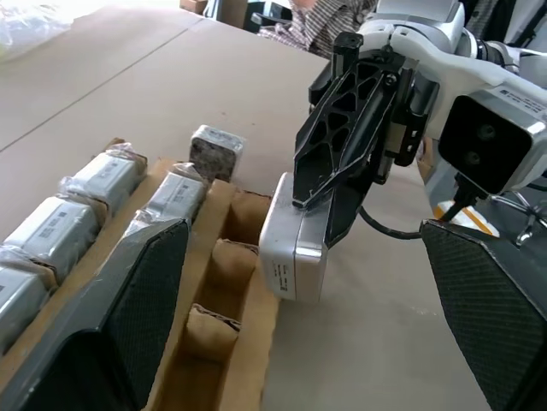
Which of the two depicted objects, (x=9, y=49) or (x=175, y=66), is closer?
(x=9, y=49)

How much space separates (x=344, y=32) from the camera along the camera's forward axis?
15.2 centimetres

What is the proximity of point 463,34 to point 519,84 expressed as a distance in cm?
6.8

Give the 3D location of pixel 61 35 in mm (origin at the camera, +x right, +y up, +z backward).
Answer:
(-254, 204, -396)

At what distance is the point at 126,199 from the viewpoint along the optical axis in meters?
0.203

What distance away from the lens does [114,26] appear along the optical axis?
460 mm

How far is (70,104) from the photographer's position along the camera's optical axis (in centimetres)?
30.7

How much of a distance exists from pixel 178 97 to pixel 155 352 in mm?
341

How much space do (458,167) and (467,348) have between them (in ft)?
0.377

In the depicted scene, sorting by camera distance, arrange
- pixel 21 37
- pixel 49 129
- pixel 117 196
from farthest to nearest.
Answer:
1. pixel 21 37
2. pixel 49 129
3. pixel 117 196

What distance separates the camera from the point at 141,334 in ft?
0.226

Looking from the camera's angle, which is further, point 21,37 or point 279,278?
point 21,37

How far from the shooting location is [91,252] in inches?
6.76

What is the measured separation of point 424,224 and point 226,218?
0.135 metres

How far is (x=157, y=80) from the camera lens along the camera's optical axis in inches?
15.09

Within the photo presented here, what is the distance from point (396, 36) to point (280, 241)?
4.38 inches

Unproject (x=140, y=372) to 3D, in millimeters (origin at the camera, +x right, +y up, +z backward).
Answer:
(-28, -34, -69)

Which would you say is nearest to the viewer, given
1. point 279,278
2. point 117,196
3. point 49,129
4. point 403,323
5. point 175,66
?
point 279,278

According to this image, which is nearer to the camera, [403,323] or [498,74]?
[498,74]

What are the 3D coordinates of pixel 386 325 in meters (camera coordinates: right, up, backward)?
(0.075, -0.080, -0.227)

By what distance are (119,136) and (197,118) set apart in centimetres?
8.6

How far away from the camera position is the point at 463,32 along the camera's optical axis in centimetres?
19.6

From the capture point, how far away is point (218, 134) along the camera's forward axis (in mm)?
269
